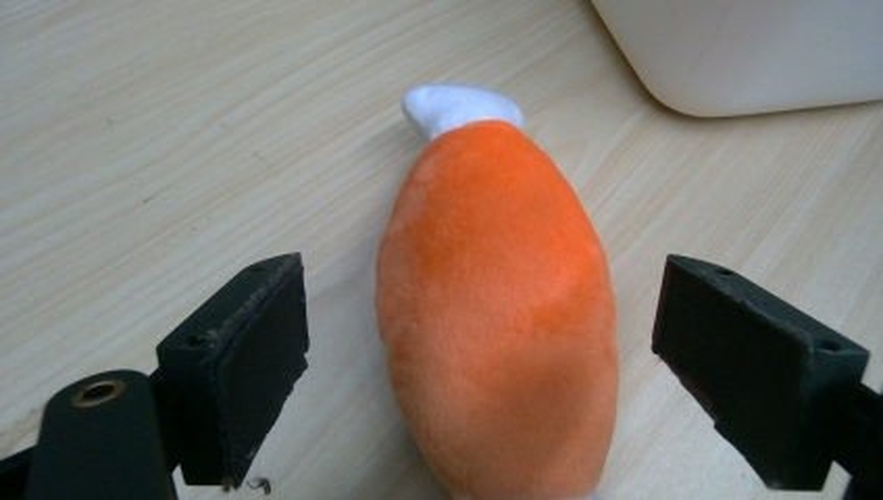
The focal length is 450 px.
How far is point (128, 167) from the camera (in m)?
0.199
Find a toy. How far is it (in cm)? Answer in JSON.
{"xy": [500, 303], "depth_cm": 12.3}
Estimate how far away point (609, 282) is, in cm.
14.1
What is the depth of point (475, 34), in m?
0.256
